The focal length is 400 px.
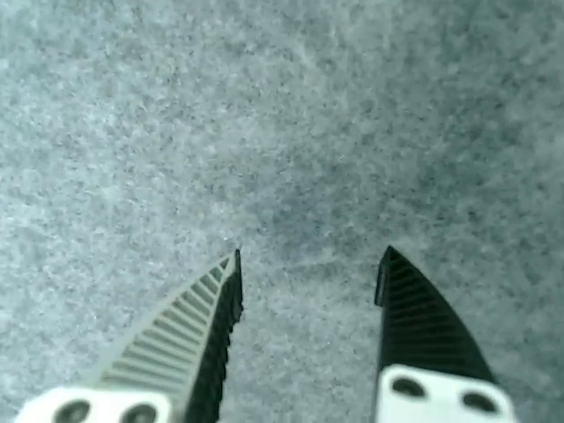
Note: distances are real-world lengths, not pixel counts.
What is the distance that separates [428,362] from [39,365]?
153 mm

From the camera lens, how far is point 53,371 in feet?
0.53

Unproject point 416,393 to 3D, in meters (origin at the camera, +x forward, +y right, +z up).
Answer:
(0.074, 0.025, -0.033)

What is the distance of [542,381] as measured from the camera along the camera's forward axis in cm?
15.8

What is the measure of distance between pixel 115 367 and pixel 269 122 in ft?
0.28

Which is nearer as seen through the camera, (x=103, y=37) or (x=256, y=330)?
(x=103, y=37)

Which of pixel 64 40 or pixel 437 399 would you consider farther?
pixel 64 40

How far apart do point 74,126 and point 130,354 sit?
86mm

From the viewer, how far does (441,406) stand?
0.228 feet

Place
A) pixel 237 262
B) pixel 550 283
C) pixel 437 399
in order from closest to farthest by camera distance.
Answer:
pixel 437 399
pixel 237 262
pixel 550 283

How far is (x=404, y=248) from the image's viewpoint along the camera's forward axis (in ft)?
0.47

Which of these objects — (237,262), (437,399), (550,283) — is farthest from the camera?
(550,283)

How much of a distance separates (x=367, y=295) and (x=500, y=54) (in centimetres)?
9.2

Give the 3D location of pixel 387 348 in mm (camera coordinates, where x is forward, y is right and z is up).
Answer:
(86, 23, -30)

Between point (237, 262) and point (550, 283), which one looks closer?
point (237, 262)

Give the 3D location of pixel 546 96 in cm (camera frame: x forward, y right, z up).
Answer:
(13.0, 8.7, 3.8)

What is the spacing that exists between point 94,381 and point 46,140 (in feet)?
0.30

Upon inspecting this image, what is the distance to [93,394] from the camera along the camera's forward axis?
73mm

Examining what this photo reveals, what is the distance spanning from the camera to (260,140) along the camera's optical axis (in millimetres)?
135

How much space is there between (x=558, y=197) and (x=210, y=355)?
128mm

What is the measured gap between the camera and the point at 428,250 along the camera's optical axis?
14.4 cm

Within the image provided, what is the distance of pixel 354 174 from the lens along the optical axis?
137 mm

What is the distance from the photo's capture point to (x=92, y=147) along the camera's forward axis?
0.14 meters
